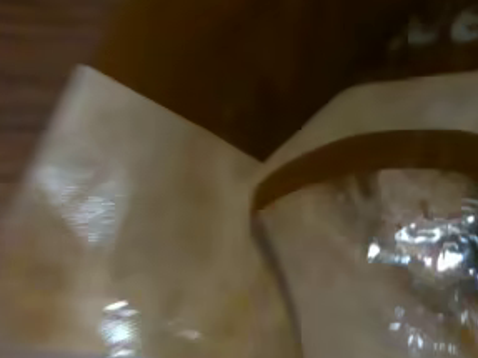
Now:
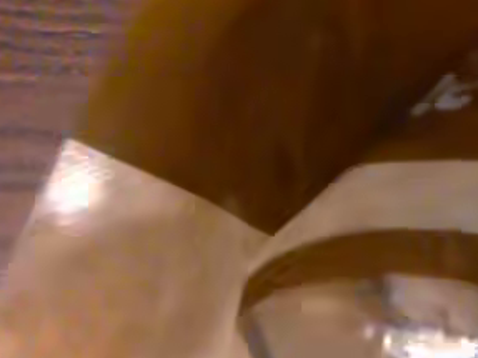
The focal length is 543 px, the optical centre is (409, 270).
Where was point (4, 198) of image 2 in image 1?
[21, 138]
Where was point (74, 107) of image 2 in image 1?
[81, 55]
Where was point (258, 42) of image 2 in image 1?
out of view
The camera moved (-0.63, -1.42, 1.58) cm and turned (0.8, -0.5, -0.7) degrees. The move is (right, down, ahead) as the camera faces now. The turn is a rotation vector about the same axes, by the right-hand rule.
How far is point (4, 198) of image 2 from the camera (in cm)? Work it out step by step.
Match in image 1: (21, 138)
Lens distortion: too large to triangulate
Estimated depth ≈ 9.9 cm
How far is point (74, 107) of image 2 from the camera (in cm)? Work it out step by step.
Match in image 1: (81, 55)
Lens distortion: small
Without the rotation = (81, 55) rotated by (-0.8, 0.5, 0.7) degrees = (92, 61)
Shift in y = 61 − 107 = -46 px
Pixels from centre = 61 − 270 = -209 px
Depth = (focal length × move down − pixels from centre × move ahead) ÷ shift = (543 × (-1.42) − (-209) × 1.58) ÷ (-46) = (-771.06 − (-330.22)) ÷ (-46) = -440.84 ÷ (-46) = 9.6 cm
